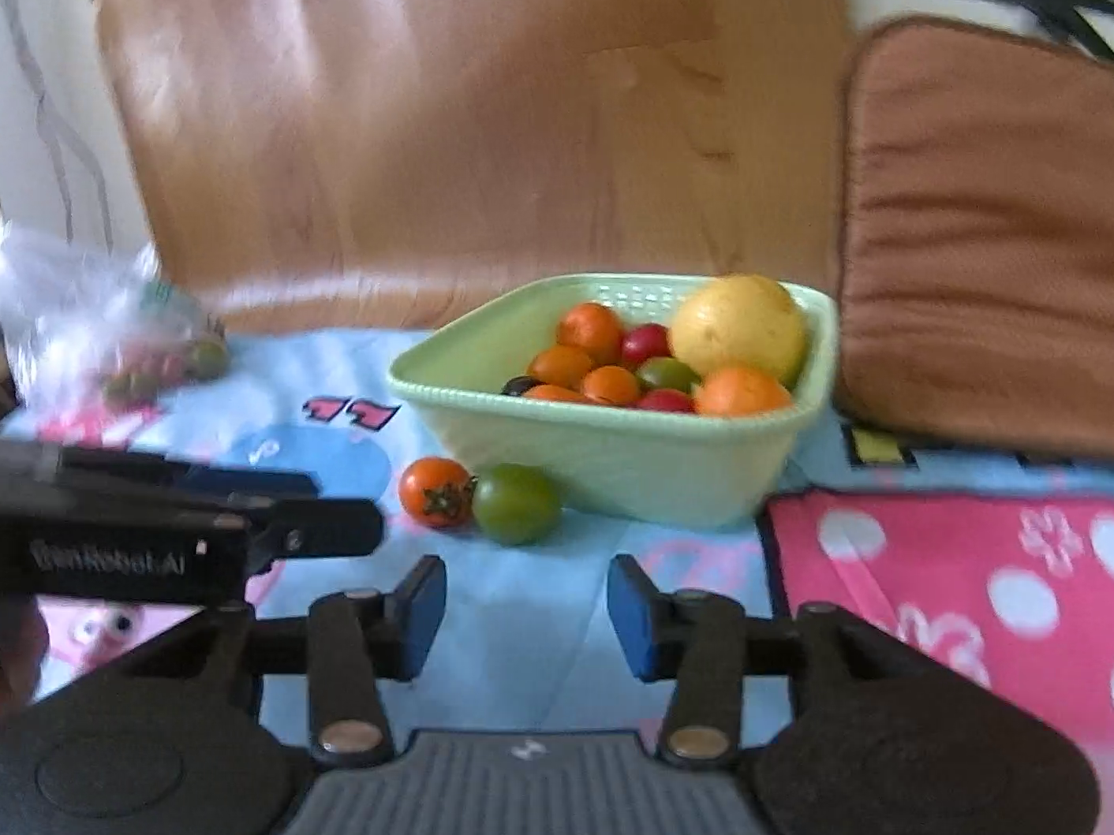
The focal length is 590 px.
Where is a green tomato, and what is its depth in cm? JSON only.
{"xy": [517, 504], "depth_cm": 20.3}
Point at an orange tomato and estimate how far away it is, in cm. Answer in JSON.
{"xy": [436, 492], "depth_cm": 21.6}
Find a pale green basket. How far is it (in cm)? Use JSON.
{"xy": [618, 460], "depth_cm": 19.2}
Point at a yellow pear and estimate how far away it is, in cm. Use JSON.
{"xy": [740, 330], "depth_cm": 24.1}
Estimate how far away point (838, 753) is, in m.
0.048
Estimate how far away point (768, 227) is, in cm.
36.3
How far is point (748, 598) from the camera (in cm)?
16.8
